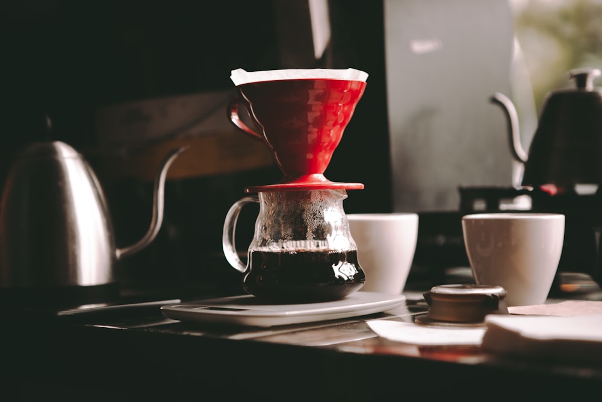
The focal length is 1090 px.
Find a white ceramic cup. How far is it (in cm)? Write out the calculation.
Location: (515, 252)
Edge pixels: (462, 226), (555, 272)
Apparent span = sqrt((555 - 462)^2 + (272 - 226)^2) = 104 px
Actual span: about 9.8 cm
Distance from the camera = focal length * actual span / apparent span = 1090 * 9.8 / 104 = 102.7 cm
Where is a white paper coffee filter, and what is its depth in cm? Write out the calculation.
Location: (296, 75)
Edge pixels: (230, 76), (367, 74)
Apparent span = sqrt((367 - 230)^2 + (76 - 74)^2) = 137 px
Actual span: about 12.2 cm
Distance from the camera = focal length * actual span / apparent span = 1090 * 12.2 / 137 = 97.1 cm
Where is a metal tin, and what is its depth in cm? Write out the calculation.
Location: (462, 304)
Edge pixels: (416, 317), (504, 299)
Apparent span = sqrt((504 - 416)^2 + (317 - 299)^2) = 90 px
Actual span: about 7.2 cm
Distance from the camera = focal length * actual span / apparent span = 1090 * 7.2 / 90 = 87.2 cm
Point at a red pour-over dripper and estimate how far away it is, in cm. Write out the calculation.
Location: (299, 120)
Edge pixels: (295, 70), (304, 189)
Apparent span = sqrt((304 - 295)^2 + (189 - 70)^2) = 119 px
Actual span: about 10.5 cm
Distance from the camera = focal length * actual span / apparent span = 1090 * 10.5 / 119 = 96.2 cm
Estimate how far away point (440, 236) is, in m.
1.284
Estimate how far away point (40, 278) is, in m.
1.102
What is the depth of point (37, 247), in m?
1.106
